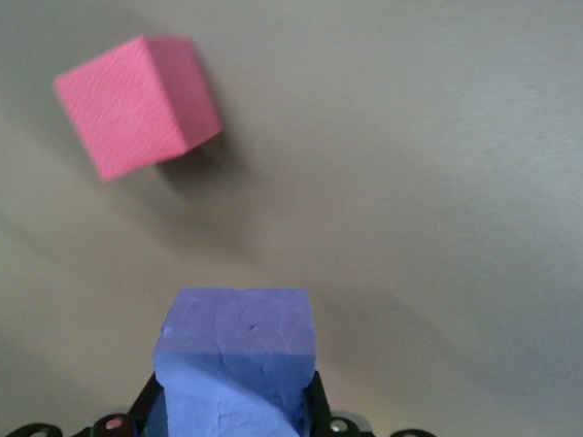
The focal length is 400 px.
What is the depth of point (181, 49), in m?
0.23
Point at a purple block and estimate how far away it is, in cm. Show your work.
Location: (234, 355)
Edges: (165, 388), (304, 388)
Span in the image = 304 − 165 = 139 px
Actual span ≈ 4.9 cm
Distance from the camera = focal length × actual span ÷ span in the image = 400 × 4.9 ÷ 139 = 14.1 cm
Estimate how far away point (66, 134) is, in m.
0.29
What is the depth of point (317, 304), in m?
0.31
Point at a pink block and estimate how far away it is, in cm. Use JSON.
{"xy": [138, 105], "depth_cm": 21.2}
